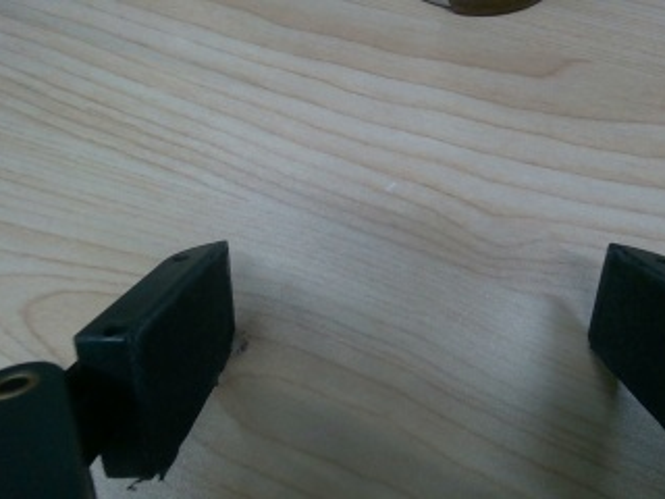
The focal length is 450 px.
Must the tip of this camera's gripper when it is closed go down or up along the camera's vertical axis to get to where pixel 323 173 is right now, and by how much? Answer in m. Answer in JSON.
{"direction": "up", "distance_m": 0.027}

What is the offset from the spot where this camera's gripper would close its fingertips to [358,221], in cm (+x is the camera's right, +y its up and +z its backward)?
(-1.1, 1.4, -0.5)

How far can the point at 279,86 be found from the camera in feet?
0.46

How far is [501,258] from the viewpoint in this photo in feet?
0.35

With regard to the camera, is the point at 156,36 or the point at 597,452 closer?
the point at 597,452

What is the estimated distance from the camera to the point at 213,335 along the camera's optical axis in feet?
0.27

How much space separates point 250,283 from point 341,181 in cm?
3.6

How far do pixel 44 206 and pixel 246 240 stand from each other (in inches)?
2.18

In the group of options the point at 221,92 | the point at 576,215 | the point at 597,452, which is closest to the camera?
the point at 597,452

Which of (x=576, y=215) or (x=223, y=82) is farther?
(x=223, y=82)

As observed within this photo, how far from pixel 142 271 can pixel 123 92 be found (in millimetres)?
64

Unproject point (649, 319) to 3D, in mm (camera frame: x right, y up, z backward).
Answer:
(53, -12, -71)

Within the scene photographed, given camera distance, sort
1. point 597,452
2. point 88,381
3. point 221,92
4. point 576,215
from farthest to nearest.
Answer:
point 221,92 > point 576,215 > point 597,452 > point 88,381

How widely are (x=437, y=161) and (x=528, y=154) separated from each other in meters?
0.03

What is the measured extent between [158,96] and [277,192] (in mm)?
53

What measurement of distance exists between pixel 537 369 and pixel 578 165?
0.06 m

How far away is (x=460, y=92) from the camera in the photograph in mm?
134

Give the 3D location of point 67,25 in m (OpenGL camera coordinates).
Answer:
(-0.090, 0.076, -0.161)

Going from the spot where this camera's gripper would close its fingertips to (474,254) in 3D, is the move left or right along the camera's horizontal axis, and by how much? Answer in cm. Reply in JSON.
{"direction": "right", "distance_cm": 1.8}

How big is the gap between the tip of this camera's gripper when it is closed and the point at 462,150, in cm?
4.1

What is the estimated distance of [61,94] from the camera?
0.14 meters

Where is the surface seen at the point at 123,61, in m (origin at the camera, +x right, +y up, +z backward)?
(-0.067, 0.061, -0.150)

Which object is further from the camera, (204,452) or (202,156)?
(202,156)

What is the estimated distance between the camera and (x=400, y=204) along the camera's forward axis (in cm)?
11.7

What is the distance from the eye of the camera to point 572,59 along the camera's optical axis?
138 millimetres

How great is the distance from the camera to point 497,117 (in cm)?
12.9

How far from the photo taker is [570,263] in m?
0.11
